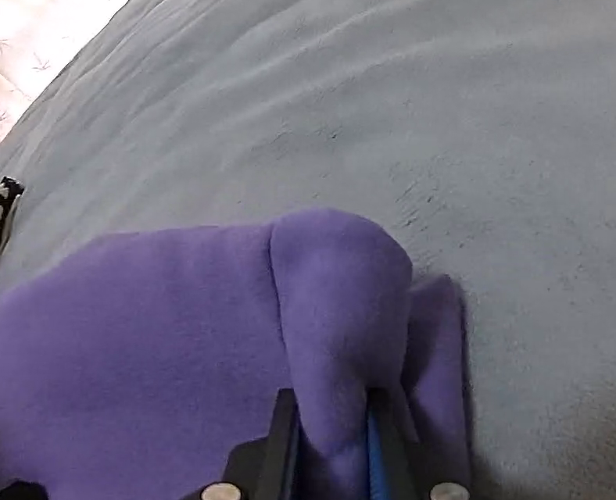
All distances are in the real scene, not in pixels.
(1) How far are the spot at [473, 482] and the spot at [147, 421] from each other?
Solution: The distance is about 91 mm.
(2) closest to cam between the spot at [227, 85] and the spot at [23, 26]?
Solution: The spot at [227, 85].
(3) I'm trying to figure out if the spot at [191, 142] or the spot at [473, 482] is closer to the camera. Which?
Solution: The spot at [473, 482], it seems.
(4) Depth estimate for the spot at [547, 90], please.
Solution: Roughly 151 mm from the viewpoint.
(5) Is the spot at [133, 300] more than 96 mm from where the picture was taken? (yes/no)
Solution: Yes
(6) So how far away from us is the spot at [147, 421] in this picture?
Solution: I'd estimate 125 mm.
